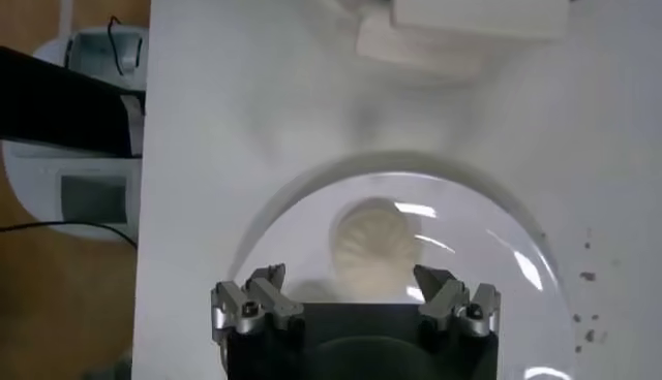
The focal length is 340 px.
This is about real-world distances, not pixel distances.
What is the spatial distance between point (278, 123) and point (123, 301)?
3.344 ft

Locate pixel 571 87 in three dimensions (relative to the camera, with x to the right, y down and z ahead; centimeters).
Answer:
(24.0, -10.6, 34.0)

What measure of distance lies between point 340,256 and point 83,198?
2.763 ft

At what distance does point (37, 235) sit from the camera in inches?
41.98

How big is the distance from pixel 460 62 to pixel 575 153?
14.6cm

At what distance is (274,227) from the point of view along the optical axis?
30.7 cm

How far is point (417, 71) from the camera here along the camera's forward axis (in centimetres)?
34.3

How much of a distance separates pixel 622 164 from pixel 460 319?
0.306m

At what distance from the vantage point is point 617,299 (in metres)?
0.325

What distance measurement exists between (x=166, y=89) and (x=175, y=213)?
0.419ft

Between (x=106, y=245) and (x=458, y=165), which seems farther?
(x=106, y=245)

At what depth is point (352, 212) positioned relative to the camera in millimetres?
316

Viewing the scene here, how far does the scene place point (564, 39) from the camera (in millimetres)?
344

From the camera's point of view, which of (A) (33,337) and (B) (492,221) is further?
(A) (33,337)

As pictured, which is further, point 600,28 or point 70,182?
point 70,182

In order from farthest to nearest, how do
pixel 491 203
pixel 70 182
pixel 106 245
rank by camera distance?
pixel 106 245
pixel 70 182
pixel 491 203

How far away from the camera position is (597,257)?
0.328 metres

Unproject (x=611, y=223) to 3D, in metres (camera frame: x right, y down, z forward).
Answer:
(0.272, 0.032, 0.330)

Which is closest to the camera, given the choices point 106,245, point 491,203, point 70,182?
point 491,203

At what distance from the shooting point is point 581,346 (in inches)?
12.69

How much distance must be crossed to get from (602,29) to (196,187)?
0.444 meters

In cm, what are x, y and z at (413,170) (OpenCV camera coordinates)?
(7.7, -2.0, 33.5)

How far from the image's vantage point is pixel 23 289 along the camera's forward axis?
3.502 ft
